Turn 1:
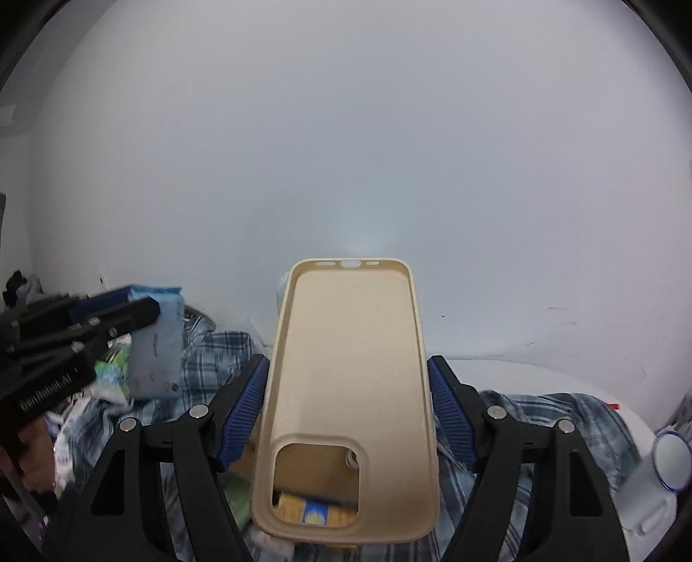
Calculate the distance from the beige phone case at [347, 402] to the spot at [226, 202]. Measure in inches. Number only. 19.9
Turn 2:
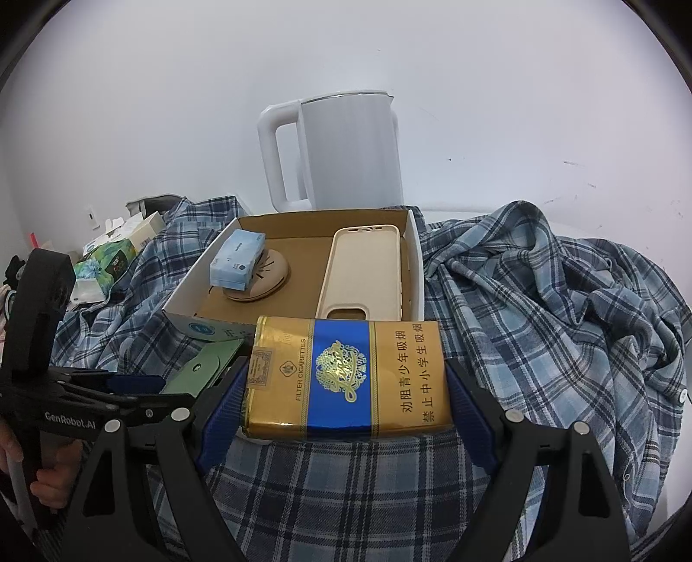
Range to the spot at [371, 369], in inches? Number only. 4.1
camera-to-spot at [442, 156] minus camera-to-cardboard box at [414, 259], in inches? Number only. 5.9
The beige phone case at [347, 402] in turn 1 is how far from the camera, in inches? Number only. 4.3
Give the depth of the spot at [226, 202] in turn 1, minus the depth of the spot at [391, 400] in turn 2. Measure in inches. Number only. 15.5
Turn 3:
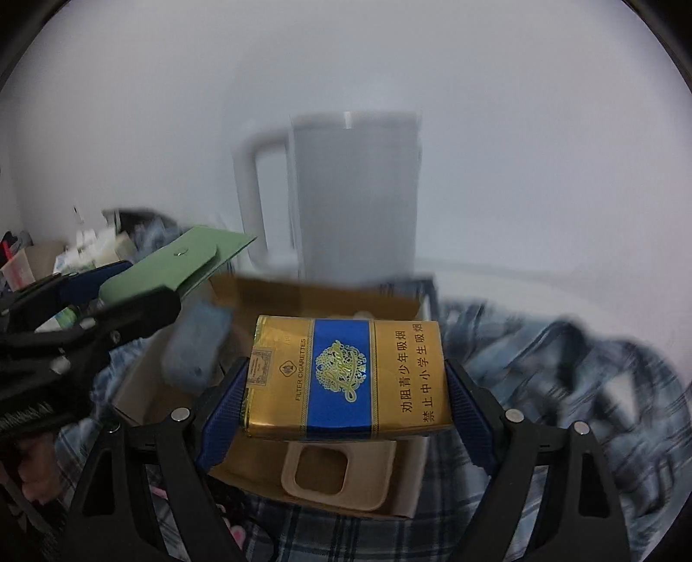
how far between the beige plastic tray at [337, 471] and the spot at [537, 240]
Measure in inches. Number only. 15.3
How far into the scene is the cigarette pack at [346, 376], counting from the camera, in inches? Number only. 4.0
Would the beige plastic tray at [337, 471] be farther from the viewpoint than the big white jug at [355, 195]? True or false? False.
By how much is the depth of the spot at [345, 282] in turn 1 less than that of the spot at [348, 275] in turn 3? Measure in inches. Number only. 4.8
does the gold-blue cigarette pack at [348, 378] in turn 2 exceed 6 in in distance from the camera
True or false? False.
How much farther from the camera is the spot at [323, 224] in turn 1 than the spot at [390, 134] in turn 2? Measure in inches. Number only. 6.3
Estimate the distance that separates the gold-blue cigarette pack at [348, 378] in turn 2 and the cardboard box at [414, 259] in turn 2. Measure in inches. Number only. 6.5
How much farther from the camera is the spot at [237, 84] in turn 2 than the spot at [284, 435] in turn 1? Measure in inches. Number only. 9.9
